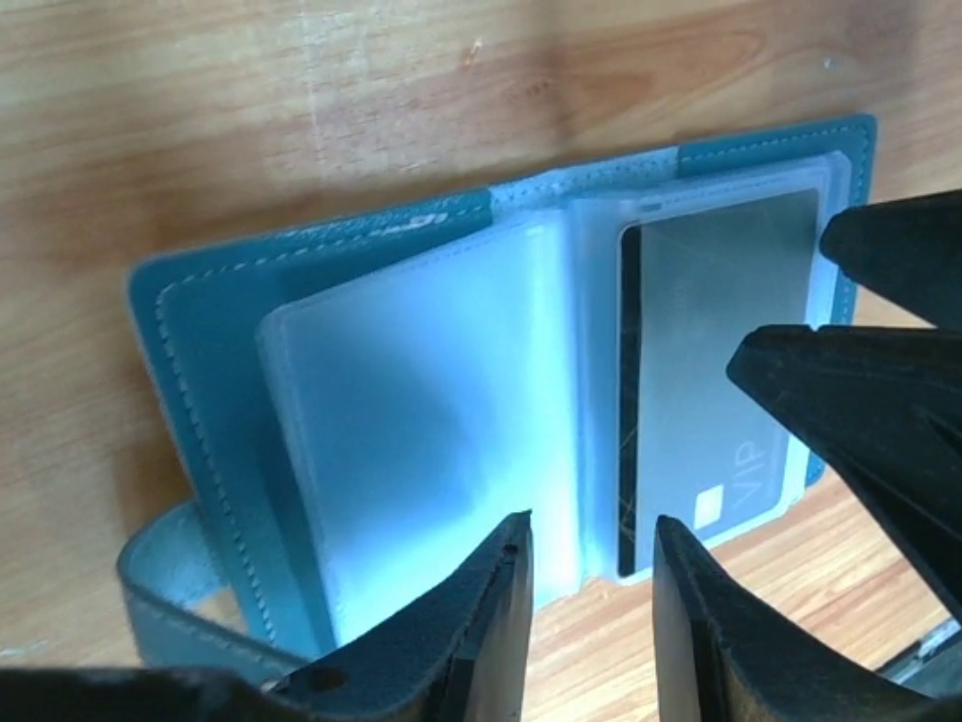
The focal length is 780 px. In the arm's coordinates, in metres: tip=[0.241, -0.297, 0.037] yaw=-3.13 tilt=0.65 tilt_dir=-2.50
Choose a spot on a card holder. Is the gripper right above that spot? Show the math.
Card holder: at (307, 321)
Going straight down, the gripper lands at: (540, 479)
Error right in the picture ≈ -0.041 m
Error up in the picture ≈ 0.043 m
Picture right, in the arm's axes = (cos(yaw), sin(yaw)) = (cos(-3.13), sin(-3.13)) = (-1.000, -0.012)
Picture up, in the arm's axes = (-sin(yaw), cos(yaw)) = (0.012, -1.000)
Move = error right × picture right + error up × picture up = -0.041 × (-1.000, -0.012) + 0.043 × (0.012, -1.000) = (0.042, -0.043) m
New position = tip + move = (0.241, -0.297) + (0.042, -0.043) = (0.283, -0.340) m
Distance to move = √(0.042² + (-0.043)²) = 0.060 m
Lined up (within 0.02 m)? 0.060 ≥ 0.02, so no
